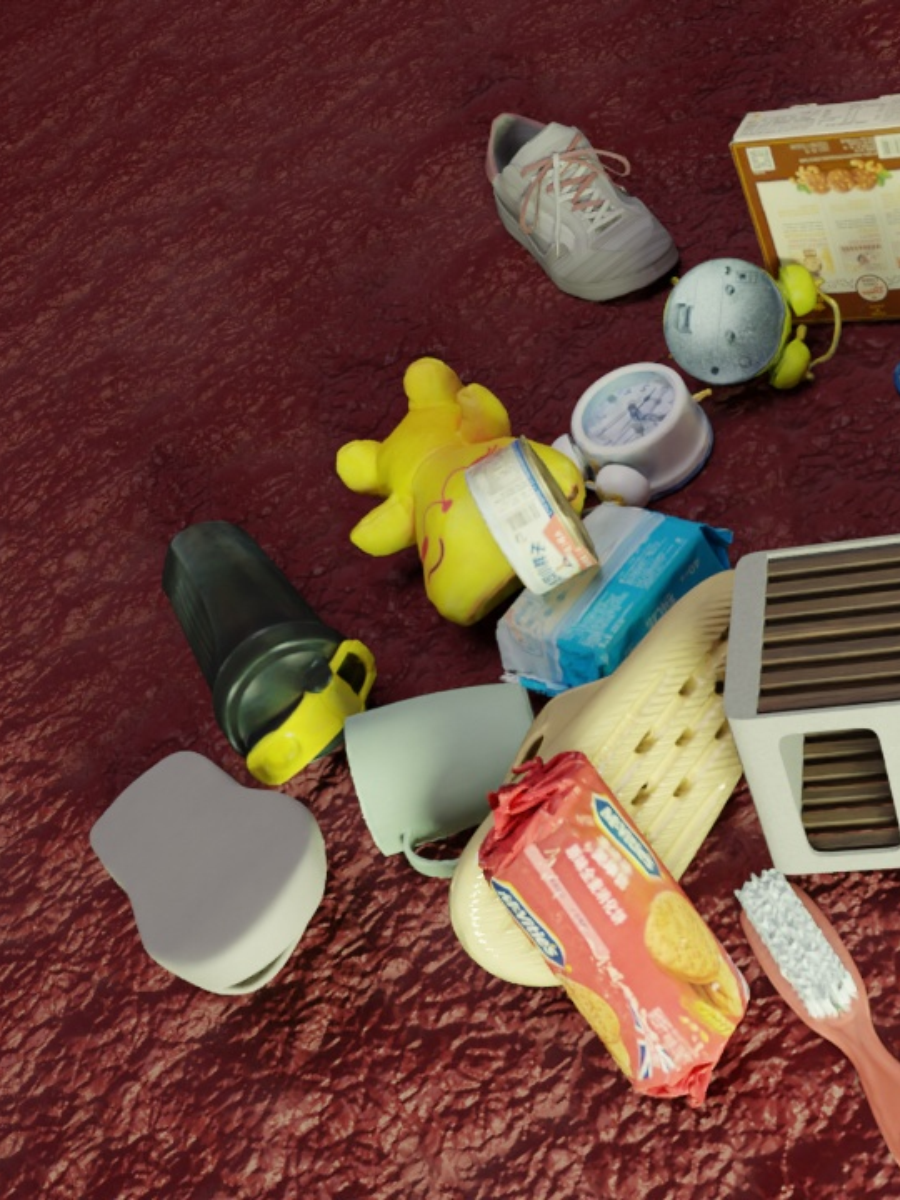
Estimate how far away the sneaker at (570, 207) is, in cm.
119.3
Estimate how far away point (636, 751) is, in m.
0.784
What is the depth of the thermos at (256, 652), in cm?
99.3
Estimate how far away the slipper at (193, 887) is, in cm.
88.9
